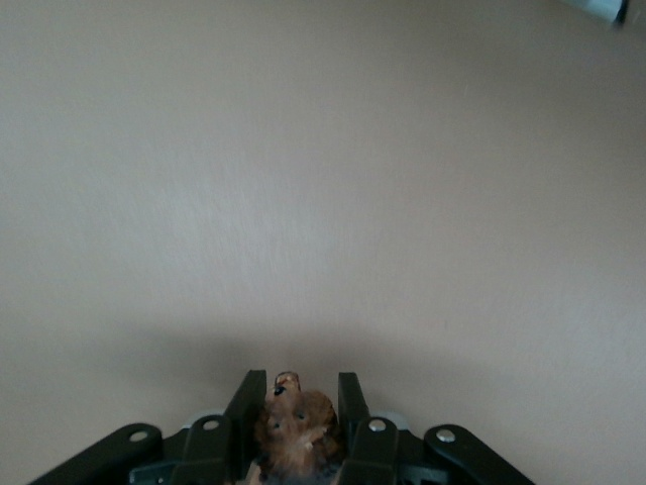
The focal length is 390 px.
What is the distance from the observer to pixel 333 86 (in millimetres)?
224

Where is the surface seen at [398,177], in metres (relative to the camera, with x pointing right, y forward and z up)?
(0.041, 0.223, 0.040)

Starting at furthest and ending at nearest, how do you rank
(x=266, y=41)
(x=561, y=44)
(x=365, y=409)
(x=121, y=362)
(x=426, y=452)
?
1. (x=561, y=44)
2. (x=266, y=41)
3. (x=121, y=362)
4. (x=365, y=409)
5. (x=426, y=452)

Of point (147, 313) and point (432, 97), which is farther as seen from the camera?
point (432, 97)

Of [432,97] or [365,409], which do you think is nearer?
[365,409]

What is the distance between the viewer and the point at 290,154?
218 mm

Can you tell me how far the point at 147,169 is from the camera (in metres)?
0.208

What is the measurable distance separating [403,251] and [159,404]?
5.95 inches

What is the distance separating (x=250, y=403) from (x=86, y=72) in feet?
0.642

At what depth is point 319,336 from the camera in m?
0.210

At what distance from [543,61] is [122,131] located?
0.252 m

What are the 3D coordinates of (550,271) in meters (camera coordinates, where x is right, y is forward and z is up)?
(0.132, 0.228, -0.014)

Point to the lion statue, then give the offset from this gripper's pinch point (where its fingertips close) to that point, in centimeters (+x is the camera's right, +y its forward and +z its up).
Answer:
(295, 427), offset (0.0, -3.4, 0.2)

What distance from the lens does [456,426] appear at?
4.46 inches

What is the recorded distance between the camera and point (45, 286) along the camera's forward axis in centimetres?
19.7

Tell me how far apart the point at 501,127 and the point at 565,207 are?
61 millimetres

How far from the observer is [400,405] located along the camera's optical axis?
211 mm

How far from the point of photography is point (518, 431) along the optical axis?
0.217m
